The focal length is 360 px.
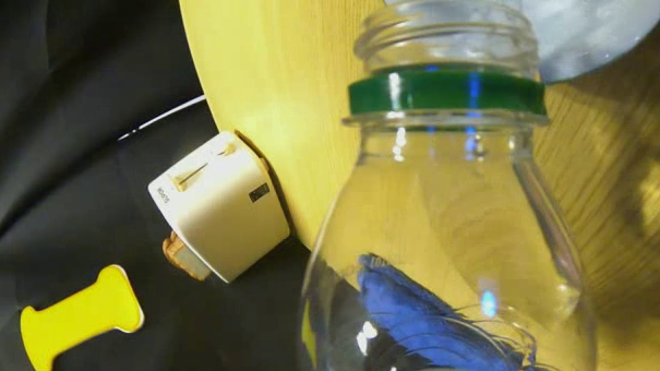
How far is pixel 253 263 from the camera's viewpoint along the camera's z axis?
1.778ft

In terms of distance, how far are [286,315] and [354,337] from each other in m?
0.440

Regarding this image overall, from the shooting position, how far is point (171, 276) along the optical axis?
0.477m

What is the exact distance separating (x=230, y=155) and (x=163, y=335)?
0.304m

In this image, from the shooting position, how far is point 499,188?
2.48 inches

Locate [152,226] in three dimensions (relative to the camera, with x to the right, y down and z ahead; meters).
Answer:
(-0.286, 0.059, 0.496)

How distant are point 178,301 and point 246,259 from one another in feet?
0.436

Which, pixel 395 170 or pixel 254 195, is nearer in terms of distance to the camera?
pixel 395 170

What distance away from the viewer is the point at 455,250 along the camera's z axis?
60 millimetres

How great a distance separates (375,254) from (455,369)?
0.030m

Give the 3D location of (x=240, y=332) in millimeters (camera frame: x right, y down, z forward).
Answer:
(-145, 229, 459)

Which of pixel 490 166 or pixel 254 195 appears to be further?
pixel 254 195

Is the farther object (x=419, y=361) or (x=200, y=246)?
(x=200, y=246)

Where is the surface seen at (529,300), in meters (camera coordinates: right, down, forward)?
(0.037, 0.025, 0.055)

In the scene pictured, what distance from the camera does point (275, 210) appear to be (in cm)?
52.8

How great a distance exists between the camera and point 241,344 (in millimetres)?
442

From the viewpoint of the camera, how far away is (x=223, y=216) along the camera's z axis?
0.469 meters

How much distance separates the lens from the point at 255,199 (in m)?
0.491

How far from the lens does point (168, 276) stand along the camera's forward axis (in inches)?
18.69
